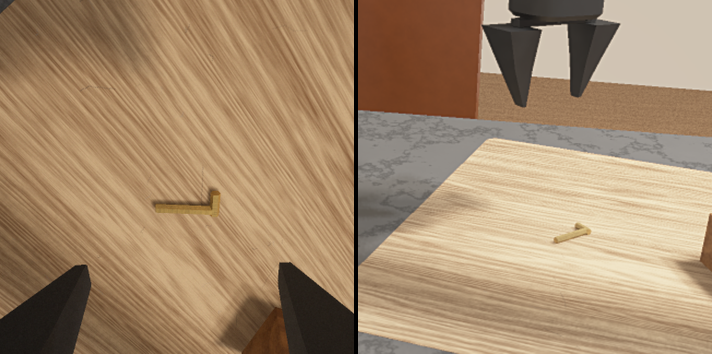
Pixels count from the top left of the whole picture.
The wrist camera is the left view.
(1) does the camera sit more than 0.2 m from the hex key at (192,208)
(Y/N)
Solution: Y
